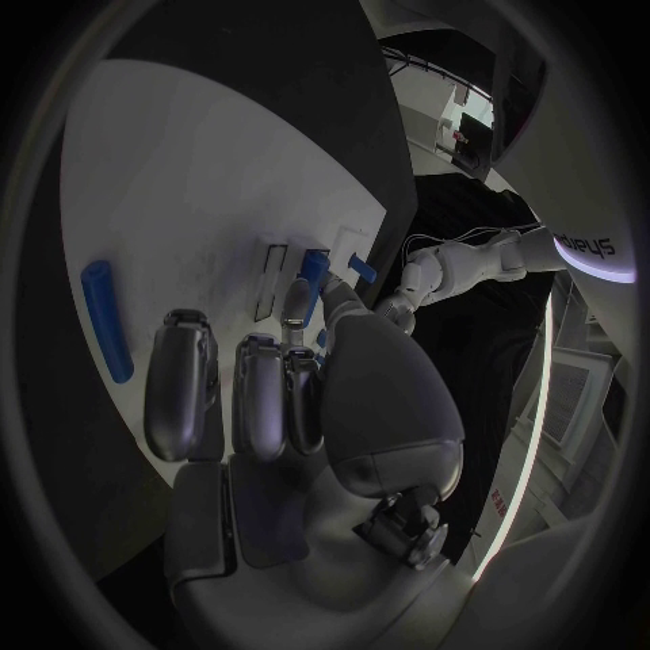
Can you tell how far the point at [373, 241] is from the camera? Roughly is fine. 0.32m
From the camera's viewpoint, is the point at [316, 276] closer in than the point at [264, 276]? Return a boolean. False
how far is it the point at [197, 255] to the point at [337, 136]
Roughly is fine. 0.13m
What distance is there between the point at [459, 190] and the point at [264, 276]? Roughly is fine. 1.56m
